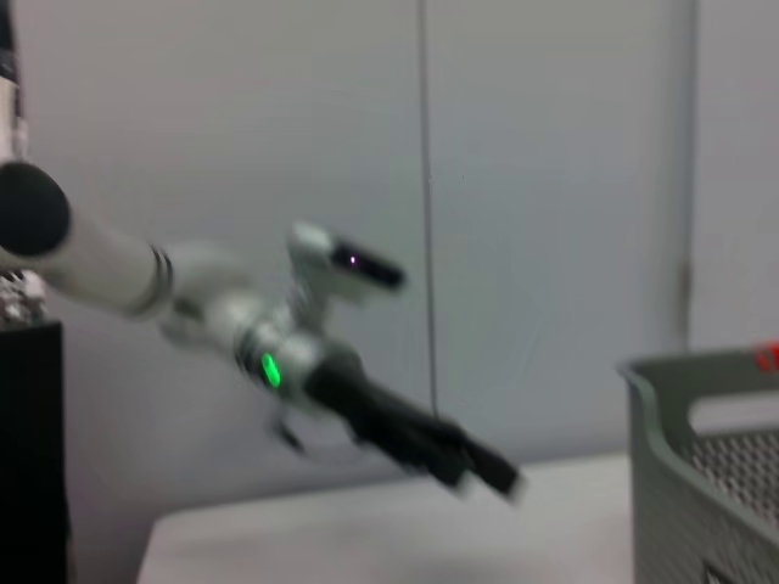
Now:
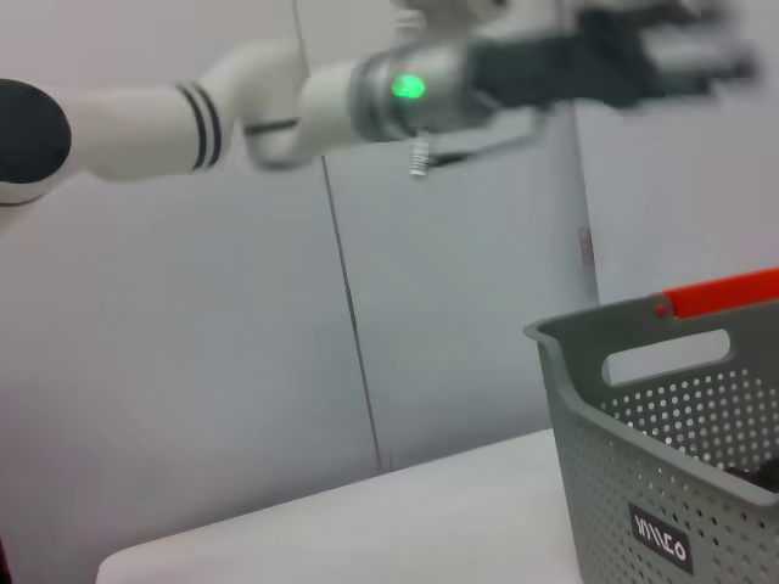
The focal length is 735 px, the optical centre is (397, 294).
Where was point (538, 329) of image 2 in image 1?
[632, 368]
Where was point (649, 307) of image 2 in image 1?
[751, 355]
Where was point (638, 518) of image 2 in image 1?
[711, 576]
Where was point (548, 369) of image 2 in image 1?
[636, 407]
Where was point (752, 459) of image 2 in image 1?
out of view
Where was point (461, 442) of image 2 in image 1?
[528, 456]
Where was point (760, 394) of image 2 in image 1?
out of view
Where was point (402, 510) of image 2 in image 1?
[460, 517]
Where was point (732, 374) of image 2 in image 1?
out of view
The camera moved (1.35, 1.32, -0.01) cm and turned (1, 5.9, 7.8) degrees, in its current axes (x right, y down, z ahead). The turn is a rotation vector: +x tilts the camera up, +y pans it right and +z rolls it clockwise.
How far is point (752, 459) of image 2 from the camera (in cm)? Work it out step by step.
In image 1: out of view, so can't triangulate
Depth ≈ 59.8 cm
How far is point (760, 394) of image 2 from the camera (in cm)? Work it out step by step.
In image 1: out of view, so can't triangulate
Depth ≈ 59.4 cm
